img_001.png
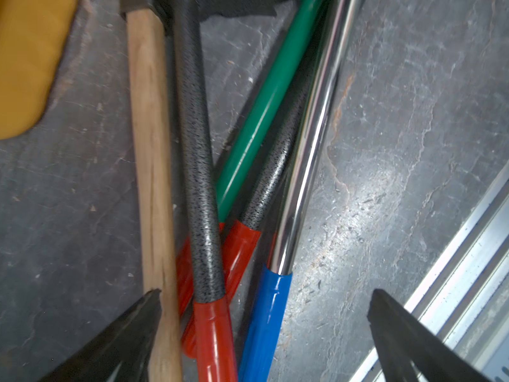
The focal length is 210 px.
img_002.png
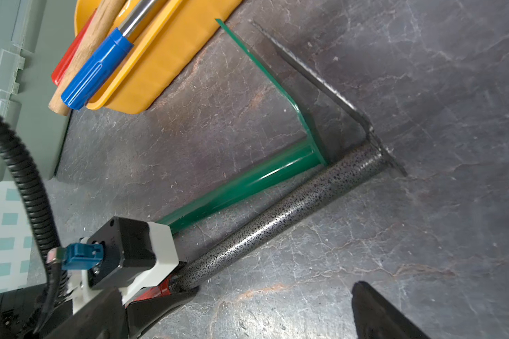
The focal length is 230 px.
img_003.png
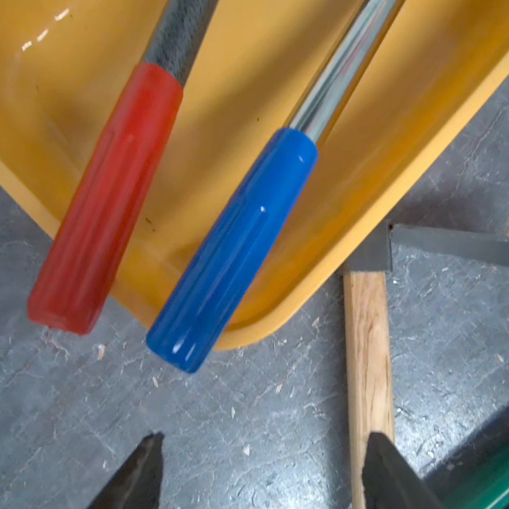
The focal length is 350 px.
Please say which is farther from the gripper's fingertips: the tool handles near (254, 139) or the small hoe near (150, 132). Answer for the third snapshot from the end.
small hoe
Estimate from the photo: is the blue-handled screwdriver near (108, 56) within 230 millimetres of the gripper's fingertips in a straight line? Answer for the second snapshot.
no
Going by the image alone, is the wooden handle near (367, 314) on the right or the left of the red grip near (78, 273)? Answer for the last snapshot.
right
